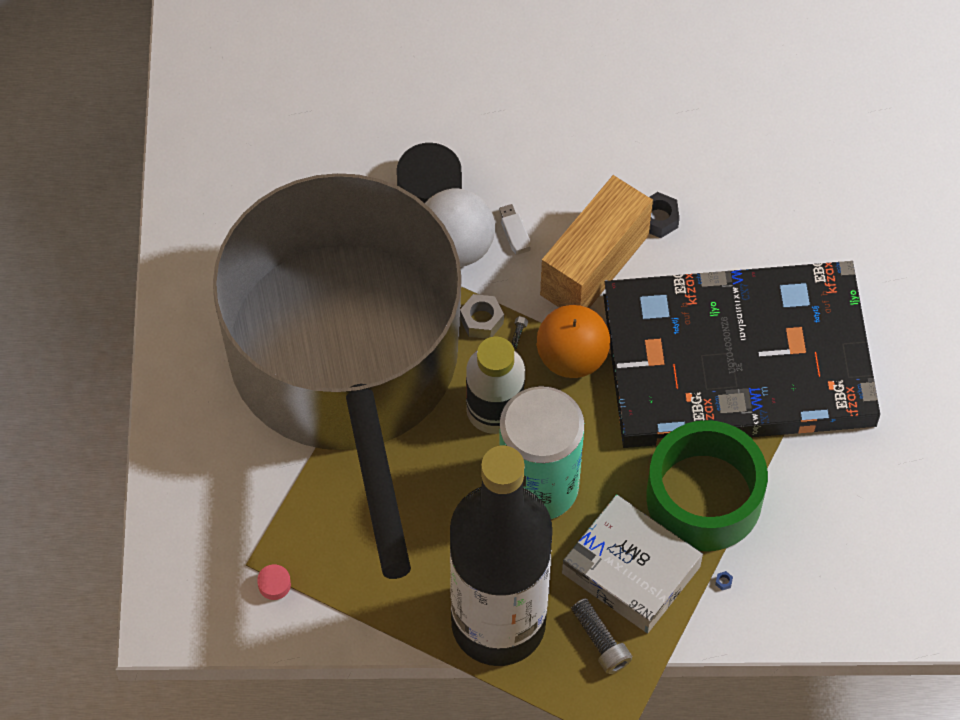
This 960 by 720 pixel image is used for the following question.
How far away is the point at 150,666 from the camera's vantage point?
2166mm

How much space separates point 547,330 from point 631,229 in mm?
117

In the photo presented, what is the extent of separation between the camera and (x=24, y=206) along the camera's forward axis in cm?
325.9

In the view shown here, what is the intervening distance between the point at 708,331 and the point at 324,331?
322mm

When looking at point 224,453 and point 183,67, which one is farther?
point 183,67

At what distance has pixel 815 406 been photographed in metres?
2.24

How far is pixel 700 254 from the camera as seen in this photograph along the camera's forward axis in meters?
2.34

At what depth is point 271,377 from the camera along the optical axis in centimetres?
215.4

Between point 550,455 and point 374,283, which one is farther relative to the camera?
point 374,283

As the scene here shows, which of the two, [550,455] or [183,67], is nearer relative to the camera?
[550,455]

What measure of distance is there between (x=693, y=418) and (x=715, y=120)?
1.003ft

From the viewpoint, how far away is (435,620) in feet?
7.16

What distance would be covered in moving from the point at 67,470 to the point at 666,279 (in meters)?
1.04

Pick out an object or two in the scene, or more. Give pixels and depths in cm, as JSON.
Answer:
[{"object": "block", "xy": [596, 245], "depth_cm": 226.9}]

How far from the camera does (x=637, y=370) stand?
7.408ft

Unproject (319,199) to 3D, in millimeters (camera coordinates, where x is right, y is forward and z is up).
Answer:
(-133, 2263, 133)

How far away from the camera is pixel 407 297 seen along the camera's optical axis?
90.95 inches

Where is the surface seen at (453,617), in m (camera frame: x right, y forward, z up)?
(-0.021, 2.140, -0.202)
